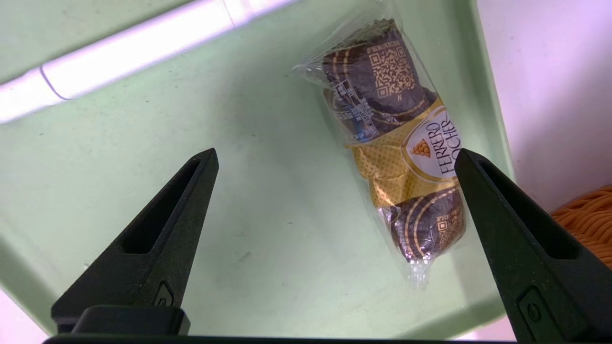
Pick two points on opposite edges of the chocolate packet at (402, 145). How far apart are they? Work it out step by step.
Physical size: about 12.0 cm
Endpoints: (338, 27), (456, 243)
Size in pixels = sqrt((456 - 338)^2 + (243 - 27)^2) = 246 px
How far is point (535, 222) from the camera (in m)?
0.08
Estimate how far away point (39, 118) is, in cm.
14.5
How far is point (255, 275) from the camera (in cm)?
18.3
